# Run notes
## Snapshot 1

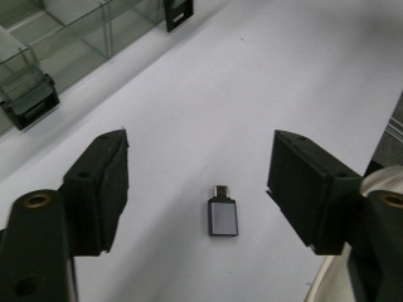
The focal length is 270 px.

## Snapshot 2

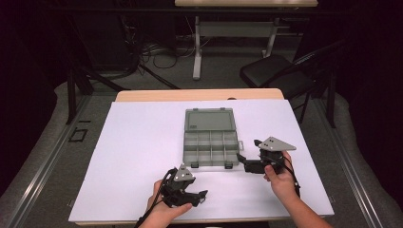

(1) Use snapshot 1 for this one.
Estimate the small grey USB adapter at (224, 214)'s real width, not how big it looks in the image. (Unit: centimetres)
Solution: 1.4cm.
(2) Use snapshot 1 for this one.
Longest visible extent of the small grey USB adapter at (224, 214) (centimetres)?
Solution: 2.6cm.
